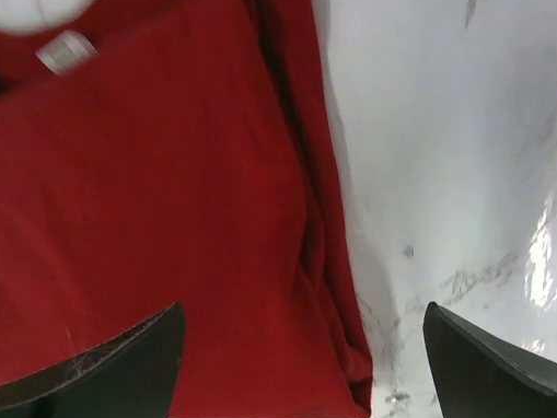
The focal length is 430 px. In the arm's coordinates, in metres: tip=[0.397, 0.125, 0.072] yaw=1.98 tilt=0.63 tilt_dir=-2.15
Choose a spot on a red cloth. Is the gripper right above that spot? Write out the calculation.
Red cloth: at (143, 180)
Going straight down, the gripper lands at: (347, 263)
Offset right in the image ≈ -0.088 m
Offset up in the image ≈ 0.037 m
Image right, in the arm's axes = (cos(yaw), sin(yaw)) = (cos(1.98), sin(1.98)) = (-0.398, 0.917)
Image up, in the arm's axes = (-sin(yaw), cos(yaw)) = (-0.917, -0.398)
Move = offset right × image right + offset up × image up = -0.088 × (-0.398, 0.917) + 0.037 × (-0.917, -0.398) = (0.001, -0.095) m
Target = tip + move = (0.397, 0.125) + (0.001, -0.095) = (0.398, 0.030) m
Distance to move = √(0.001² + (-0.095)²) = 0.095 m
Lined up (within 0.02 m)? 0.095 ≥ 0.02, so no
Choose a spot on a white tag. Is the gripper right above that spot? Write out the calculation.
White tag: at (71, 47)
Going straight down, the gripper lands at: (347, 263)
Offset right in the image ≈ -0.134 m
Offset up in the image ≈ 0.095 m
Image right, in the arm's axes = (cos(yaw), sin(yaw)) = (cos(1.98), sin(1.98)) = (-0.398, 0.917)
Image up, in the arm's axes = (-sin(yaw), cos(yaw)) = (-0.917, -0.398)
Move = offset right × image right + offset up × image up = -0.134 × (-0.398, 0.917) + 0.095 × (-0.917, -0.398) = (-0.034, -0.161) m
Target = tip + move = (0.397, 0.125) + (-0.034, -0.161) = (0.363, -0.036) m
Distance to move = √((-0.034)² + (-0.161)²) = 0.165 m
Lined up (within 0.02 m)? 0.165 ≥ 0.02, so no
